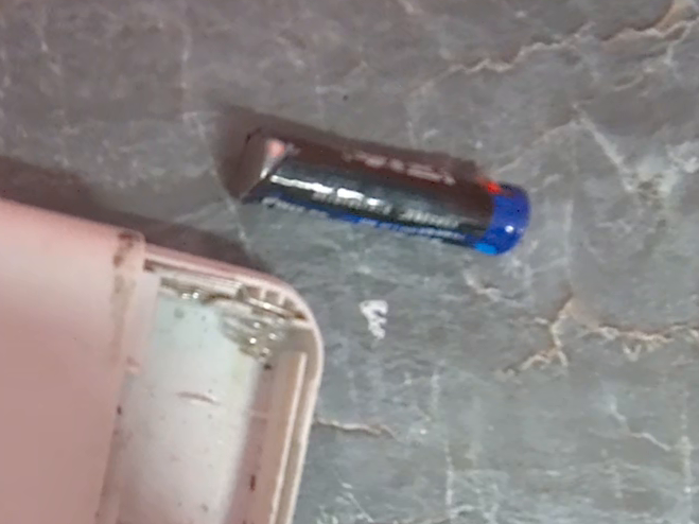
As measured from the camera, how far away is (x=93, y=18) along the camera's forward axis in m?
0.10

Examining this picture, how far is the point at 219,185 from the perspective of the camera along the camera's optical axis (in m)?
0.11

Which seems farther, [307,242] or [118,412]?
[307,242]

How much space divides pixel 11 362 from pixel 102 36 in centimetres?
4.8

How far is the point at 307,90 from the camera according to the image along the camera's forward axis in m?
0.12

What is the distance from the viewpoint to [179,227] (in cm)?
10.5

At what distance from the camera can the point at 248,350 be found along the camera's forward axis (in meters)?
0.10

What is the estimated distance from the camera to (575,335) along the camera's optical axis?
137 millimetres

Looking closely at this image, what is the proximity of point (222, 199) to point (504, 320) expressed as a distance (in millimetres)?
51

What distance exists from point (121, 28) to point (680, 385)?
109 mm

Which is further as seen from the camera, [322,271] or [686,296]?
[686,296]

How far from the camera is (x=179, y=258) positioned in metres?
0.09

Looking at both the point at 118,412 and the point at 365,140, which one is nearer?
the point at 118,412

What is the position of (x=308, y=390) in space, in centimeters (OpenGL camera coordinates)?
(-0.6, -1.7, -10.2)

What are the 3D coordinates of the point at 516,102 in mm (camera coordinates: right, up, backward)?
(23, 22, -134)

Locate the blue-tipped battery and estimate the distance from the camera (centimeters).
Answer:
(383, 205), 11.1 centimeters

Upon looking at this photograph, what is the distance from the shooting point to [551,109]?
0.14 metres

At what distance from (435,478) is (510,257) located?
0.116 feet
